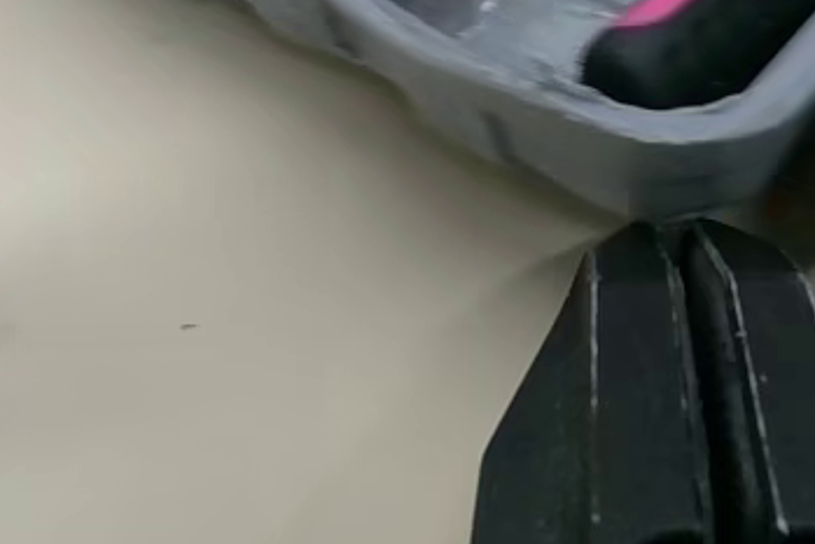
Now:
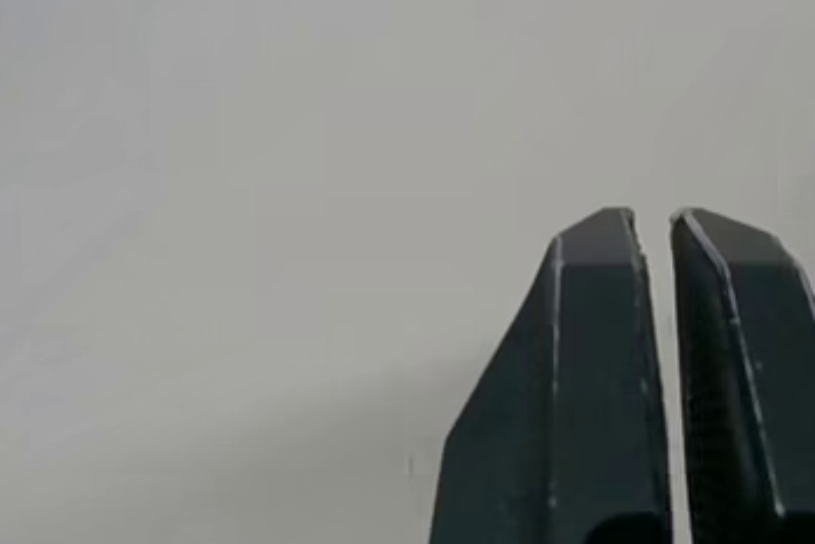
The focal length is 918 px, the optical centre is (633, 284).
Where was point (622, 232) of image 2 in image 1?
on the gripper
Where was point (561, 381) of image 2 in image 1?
on the gripper
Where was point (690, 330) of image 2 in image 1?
on the gripper
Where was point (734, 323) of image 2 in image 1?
on the gripper
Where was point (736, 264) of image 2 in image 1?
on the gripper
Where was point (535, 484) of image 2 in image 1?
on the gripper
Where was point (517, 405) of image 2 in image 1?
on the gripper
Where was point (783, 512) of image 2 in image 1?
on the gripper
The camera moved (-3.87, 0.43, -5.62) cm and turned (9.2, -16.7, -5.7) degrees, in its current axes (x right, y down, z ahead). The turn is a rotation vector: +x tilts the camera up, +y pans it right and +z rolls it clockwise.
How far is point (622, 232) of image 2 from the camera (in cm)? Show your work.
In image 1: it moves with the camera, so can't triangulate
Depth by eye ~ 8.3 cm
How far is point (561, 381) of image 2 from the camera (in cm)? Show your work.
In image 1: it moves with the camera, so can't triangulate
Depth by eye ~ 6.6 cm
